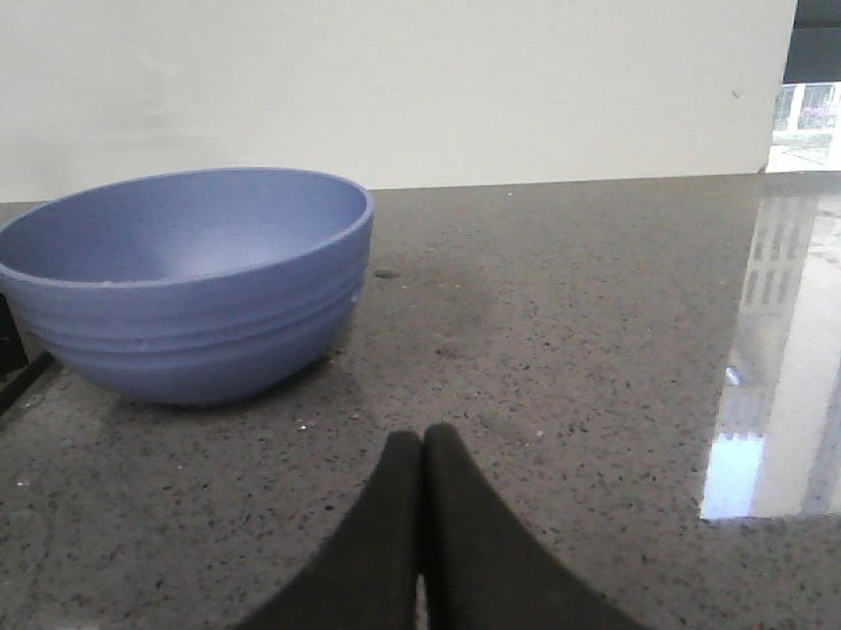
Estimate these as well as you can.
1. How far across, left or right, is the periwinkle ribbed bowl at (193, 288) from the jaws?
Approximately 7.2 centimetres left.
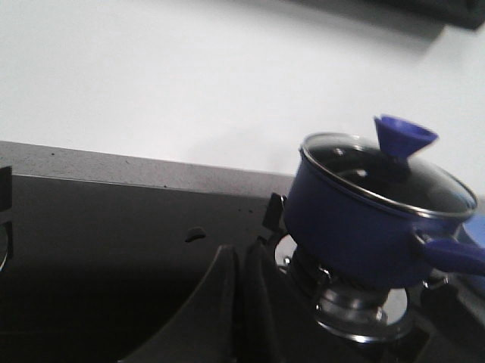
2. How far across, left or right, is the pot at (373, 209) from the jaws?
Approximately 10.7 centimetres right.
